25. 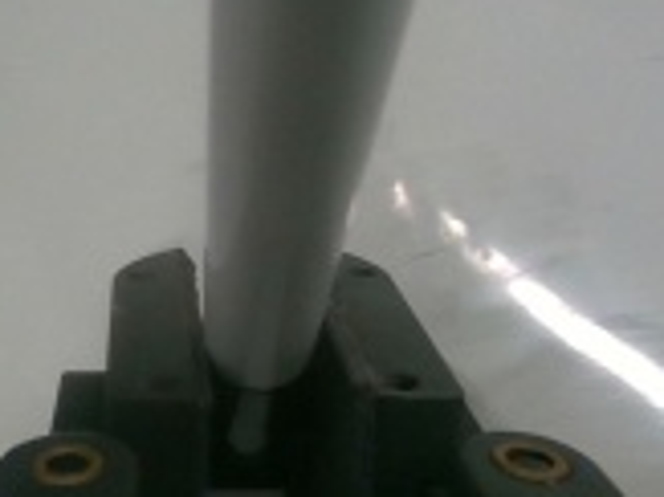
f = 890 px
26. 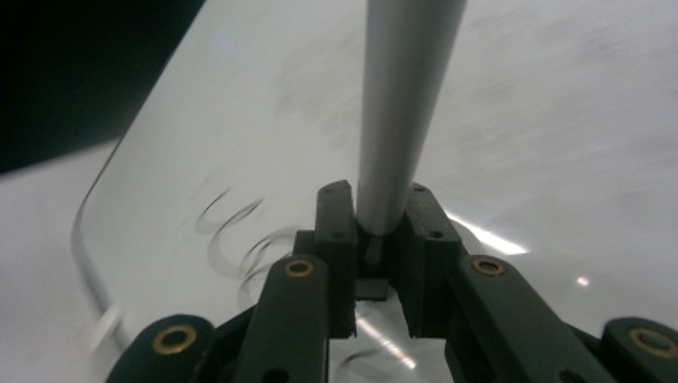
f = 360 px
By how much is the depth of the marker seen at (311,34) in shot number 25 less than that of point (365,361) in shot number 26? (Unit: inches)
2.3 in
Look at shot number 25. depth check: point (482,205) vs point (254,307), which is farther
Point (482,205)
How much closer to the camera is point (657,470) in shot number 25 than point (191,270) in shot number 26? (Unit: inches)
2.7 in
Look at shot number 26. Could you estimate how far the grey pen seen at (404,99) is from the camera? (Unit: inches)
2.0 in
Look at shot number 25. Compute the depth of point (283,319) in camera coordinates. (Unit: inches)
3.1 in
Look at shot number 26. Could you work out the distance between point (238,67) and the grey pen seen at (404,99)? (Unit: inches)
7.1 in
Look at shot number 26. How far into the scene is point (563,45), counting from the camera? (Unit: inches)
4.4 in
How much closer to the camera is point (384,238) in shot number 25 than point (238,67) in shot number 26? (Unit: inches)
3.3 in
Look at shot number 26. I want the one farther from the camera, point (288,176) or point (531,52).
Point (288,176)
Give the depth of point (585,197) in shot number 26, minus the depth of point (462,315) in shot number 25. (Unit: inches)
-0.9 in
